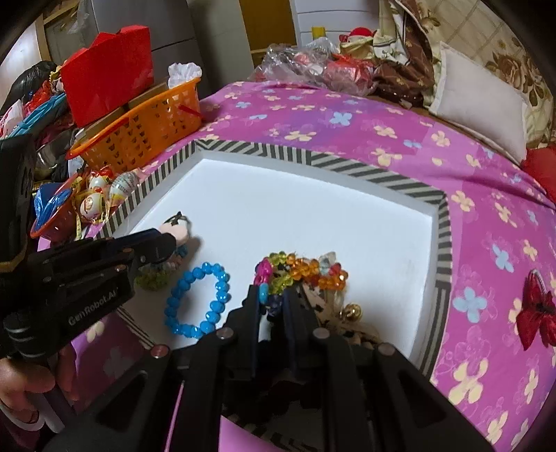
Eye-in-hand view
the point at (270, 261) or the point at (220, 343) nearer to camera
=> point at (220, 343)
What's the straight distance from the point at (270, 261) over to the point at (107, 115)? I need it in cm. Number only.
=> 39.2
Where along the depth axis is the point at (395, 134), counting from the camera? I need it in cm. Number only.
=> 28.8
Now find how far the point at (220, 343) is from the point at (422, 273). I need it in cm. Number only.
=> 16.3
How much deeper does the point at (136, 257) sit in the image than the point at (121, 290)? I need it in cm. Number only.
=> 3.3
Measured from the camera, is the point at (422, 273) farther than the point at (107, 115)? Answer yes or no.
=> no
